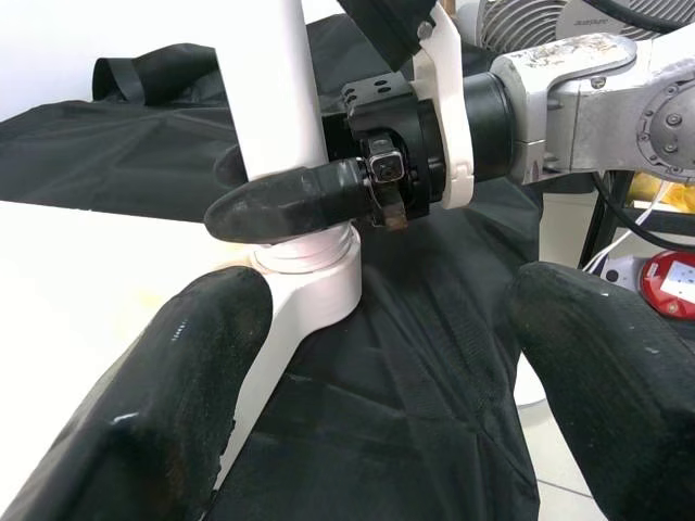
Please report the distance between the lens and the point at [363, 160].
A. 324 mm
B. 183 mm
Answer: B. 183 mm
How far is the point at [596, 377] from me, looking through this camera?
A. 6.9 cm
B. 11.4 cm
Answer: A. 6.9 cm
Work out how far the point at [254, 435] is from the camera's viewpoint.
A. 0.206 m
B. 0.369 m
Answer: A. 0.206 m
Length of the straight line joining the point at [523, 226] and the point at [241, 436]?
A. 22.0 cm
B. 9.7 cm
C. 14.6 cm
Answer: A. 22.0 cm
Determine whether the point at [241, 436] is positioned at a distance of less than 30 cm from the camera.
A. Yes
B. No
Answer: A. Yes
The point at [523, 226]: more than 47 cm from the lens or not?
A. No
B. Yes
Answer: A. No
